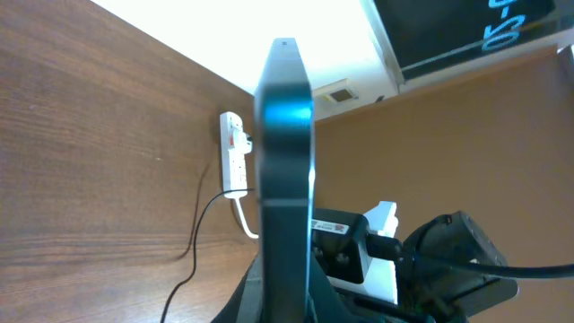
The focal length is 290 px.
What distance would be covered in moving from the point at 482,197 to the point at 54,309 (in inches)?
38.05

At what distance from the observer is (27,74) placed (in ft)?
1.260

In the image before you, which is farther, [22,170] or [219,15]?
[219,15]

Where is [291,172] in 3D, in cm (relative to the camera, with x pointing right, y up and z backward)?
(0.1, -0.2, -5.2)

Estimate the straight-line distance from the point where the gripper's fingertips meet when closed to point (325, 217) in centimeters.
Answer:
10.1

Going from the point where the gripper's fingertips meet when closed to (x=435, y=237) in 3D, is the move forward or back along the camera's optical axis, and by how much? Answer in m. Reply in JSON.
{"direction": "forward", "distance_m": 0.142}

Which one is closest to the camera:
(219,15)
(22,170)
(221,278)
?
(22,170)

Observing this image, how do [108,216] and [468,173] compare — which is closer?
[108,216]

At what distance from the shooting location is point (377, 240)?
7.23 inches

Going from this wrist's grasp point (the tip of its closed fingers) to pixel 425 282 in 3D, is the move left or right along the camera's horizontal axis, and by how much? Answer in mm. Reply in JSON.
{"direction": "right", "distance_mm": 111}

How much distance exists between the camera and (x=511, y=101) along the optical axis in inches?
32.35

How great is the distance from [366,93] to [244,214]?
55.5 cm

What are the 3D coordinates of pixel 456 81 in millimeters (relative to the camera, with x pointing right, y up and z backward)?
(528, 253, -906)

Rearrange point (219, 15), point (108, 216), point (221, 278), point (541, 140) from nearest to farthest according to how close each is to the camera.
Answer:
1. point (108, 216)
2. point (219, 15)
3. point (221, 278)
4. point (541, 140)

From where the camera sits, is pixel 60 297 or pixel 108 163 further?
pixel 108 163

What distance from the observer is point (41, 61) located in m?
0.401

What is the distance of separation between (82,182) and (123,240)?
10.5cm

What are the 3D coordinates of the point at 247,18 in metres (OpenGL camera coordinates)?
(-0.079, 0.280, -0.566)

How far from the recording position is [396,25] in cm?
70.1

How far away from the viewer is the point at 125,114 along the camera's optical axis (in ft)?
1.621

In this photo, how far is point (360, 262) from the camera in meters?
0.182

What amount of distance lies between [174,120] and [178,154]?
0.070 metres

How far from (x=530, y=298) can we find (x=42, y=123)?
1.072 metres

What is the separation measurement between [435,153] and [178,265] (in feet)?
2.591

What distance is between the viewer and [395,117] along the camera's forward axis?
3.248 feet

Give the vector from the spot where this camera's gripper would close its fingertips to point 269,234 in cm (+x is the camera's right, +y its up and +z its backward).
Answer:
(-0.3, 2.0, 3.9)

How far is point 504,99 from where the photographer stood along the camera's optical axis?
83.2cm
